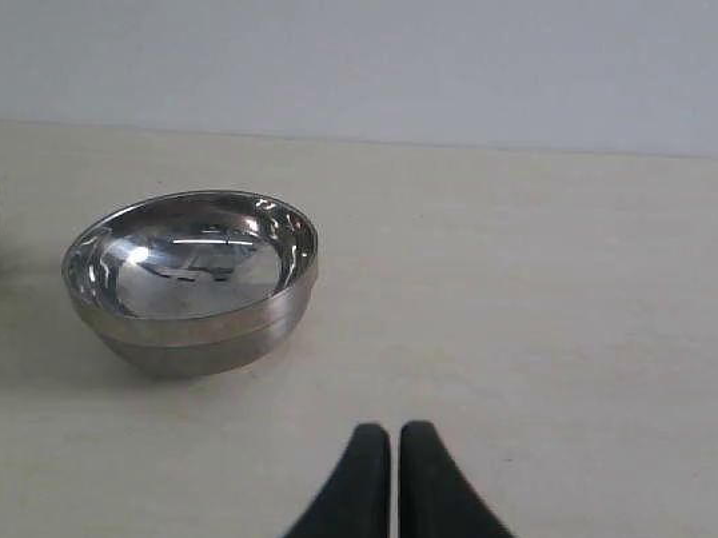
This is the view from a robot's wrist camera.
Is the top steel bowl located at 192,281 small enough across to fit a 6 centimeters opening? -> No.
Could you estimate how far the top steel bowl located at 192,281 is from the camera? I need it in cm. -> 43.3 centimeters.
